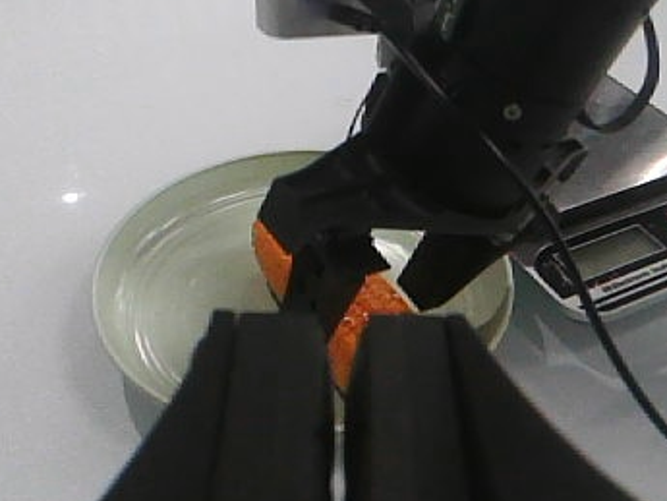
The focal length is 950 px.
Euclidean distance the plate at (169,298) to the corn at (372,296) - 0.119 meters
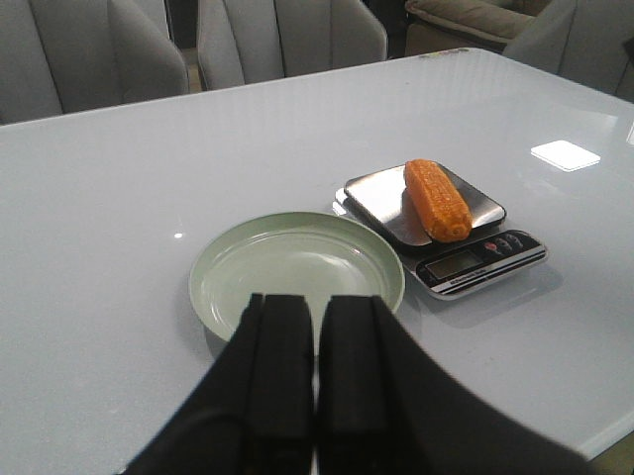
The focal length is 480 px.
Euclidean distance the green plate at (249,278) to pixel (67,170) - 0.372 meters
